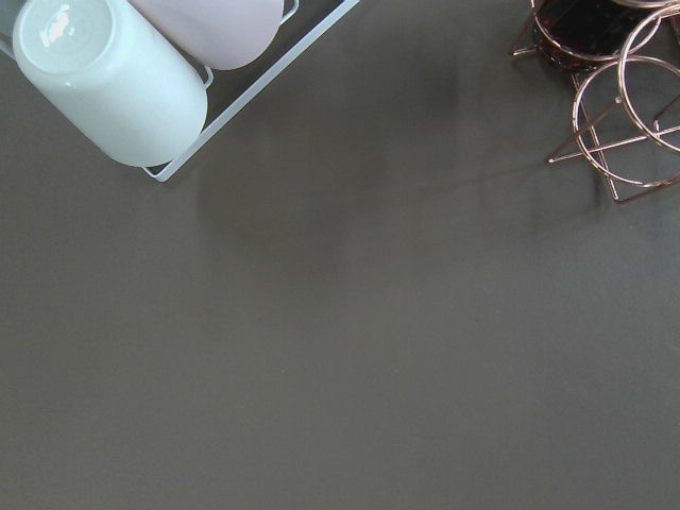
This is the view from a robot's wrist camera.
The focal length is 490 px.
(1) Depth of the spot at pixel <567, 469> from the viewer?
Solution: The z-distance from the camera to the spot at pixel <567, 469> is 35.5 cm.
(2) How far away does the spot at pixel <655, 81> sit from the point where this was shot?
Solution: From the viewpoint of this photo, the spot at pixel <655, 81> is 38.3 cm away.
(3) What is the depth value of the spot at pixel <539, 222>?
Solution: Measured from the camera, the spot at pixel <539, 222> is 37.5 cm away.
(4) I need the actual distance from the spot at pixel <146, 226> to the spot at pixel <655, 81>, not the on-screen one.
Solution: In the real scene, the spot at pixel <146, 226> and the spot at pixel <655, 81> are separated by 41.1 cm, point to point.
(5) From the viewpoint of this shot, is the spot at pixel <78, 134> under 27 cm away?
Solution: No.
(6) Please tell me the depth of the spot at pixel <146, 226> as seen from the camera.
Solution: From the lens, the spot at pixel <146, 226> is about 38.1 cm away.
